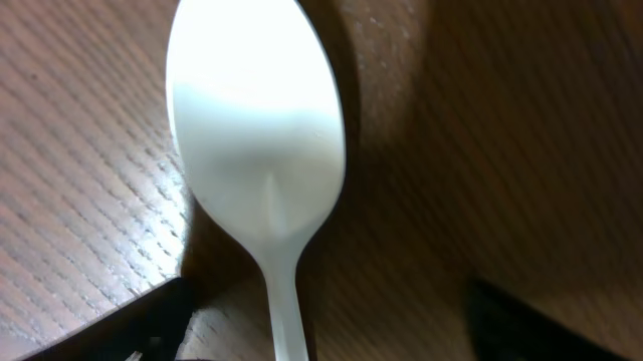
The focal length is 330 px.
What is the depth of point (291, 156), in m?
0.077
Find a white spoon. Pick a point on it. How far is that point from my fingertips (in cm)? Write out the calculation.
Where the fingertips would meet: pixel (321, 296), depth ≈ 9.5 cm
White spoon: pixel (255, 109), depth ≈ 7.2 cm
Forward = object depth − fingertip depth = 7.2 − 9.5 = -2.3 cm
Right of the fingertips ≈ -1.4 cm
Down from the fingertips ≈ -4.9 cm
Total distance = √(forward² + right² + down²) = √((-2.3)² + (-1.4)² + (-4.9)²) = 5.6 cm
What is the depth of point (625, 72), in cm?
7.8
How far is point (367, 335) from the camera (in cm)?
10.1
